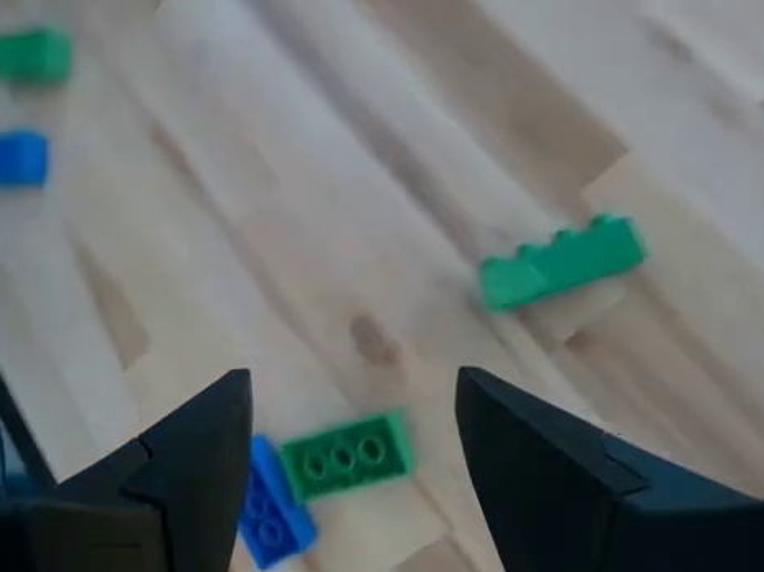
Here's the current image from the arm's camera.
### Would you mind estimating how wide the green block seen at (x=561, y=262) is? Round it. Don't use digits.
Two centimetres.

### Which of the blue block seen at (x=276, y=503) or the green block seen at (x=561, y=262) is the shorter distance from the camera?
The green block.

